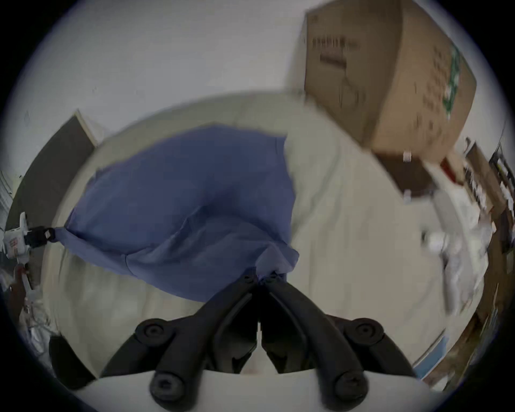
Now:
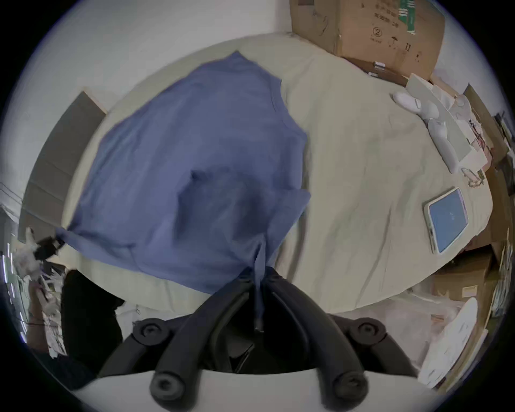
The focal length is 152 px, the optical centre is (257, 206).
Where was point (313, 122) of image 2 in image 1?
[352, 302]
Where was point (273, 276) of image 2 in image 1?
on the gripper
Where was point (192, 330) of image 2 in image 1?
on the gripper
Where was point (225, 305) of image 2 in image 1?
on the gripper
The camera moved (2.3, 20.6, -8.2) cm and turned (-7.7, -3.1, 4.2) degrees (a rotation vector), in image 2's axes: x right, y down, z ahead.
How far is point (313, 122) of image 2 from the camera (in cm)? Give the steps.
Match in image 1: (352, 302)
Lens distortion: too large to triangulate
Depth by eye: about 20.5 cm
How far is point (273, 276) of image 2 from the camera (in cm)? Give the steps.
Match in image 1: it moves with the camera, so can't triangulate
Depth by eye: about 8.8 cm
